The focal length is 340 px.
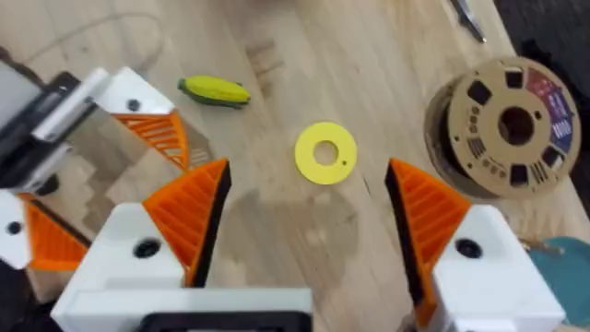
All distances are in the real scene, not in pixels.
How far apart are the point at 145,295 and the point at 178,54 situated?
1.389ft

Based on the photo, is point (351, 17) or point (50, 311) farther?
point (351, 17)

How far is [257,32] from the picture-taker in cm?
49.5

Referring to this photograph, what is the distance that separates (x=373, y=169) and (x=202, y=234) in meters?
0.364

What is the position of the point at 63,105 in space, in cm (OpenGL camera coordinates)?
(-18.4, 4.3, -26.2)

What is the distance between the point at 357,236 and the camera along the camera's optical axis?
0.479 meters

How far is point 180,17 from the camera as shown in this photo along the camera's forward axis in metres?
0.481

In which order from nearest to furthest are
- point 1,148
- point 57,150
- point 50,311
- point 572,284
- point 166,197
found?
1. point 166,197
2. point 1,148
3. point 57,150
4. point 50,311
5. point 572,284

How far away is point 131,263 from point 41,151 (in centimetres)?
21.3

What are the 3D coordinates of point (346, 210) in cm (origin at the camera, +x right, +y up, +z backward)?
(6.8, -7.1, -48.2)

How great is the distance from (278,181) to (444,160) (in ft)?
0.824

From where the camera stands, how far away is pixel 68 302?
11.9 cm

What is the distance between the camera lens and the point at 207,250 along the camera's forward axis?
0.169 meters

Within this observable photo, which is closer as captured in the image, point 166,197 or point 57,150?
point 166,197

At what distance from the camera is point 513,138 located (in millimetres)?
474

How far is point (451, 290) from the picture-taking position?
0.425ft

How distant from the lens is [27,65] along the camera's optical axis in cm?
44.7

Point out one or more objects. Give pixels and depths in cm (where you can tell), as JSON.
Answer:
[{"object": "cardboard spool", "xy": [509, 126], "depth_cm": 48.2}, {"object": "vegetable", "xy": [214, 89], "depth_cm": 44.4}, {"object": "yellow ring", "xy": [325, 151]}]
